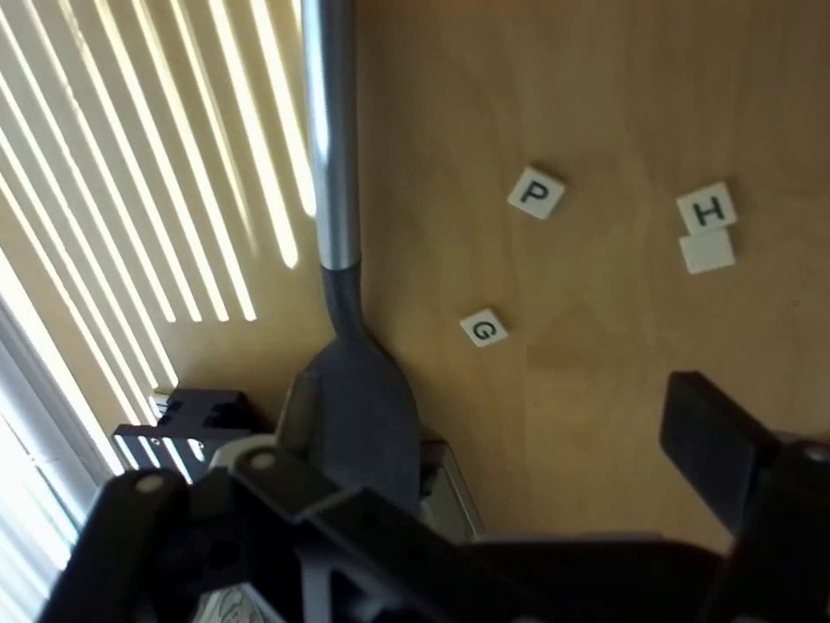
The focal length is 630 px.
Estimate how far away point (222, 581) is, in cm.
11.6
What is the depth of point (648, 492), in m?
0.367
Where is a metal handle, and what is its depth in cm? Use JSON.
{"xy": [337, 191], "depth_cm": 27.2}
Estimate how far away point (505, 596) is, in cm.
7.4
